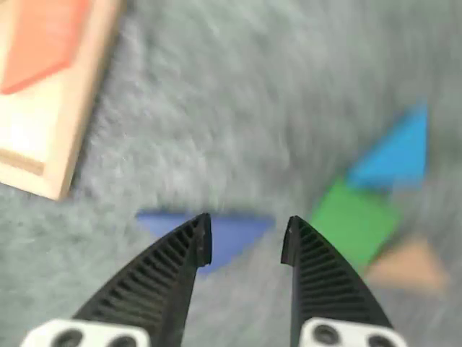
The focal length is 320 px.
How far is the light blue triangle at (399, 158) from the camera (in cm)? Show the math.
Real size ≈ 2.6 cm
Edge pixels: (380, 139), (420, 179)
Size in pixels = √((420 − 380)² + (179 − 139)²) = 57 px
Distance = focal length × real size ÷ size in pixels = 320 × 2.6 ÷ 57 = 14.6 cm
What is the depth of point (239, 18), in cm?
14.0
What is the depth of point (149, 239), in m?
0.17
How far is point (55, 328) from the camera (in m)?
0.07
